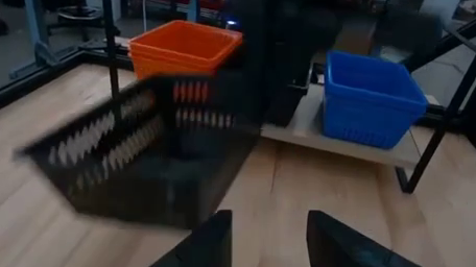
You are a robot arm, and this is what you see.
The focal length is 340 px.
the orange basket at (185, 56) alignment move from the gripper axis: left by 8 cm / up by 4 cm
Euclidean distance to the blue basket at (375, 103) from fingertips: 32 cm
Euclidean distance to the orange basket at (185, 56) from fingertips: 34 cm
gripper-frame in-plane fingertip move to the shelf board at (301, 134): right by 6 cm / down by 5 cm
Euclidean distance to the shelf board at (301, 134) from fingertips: 34 cm
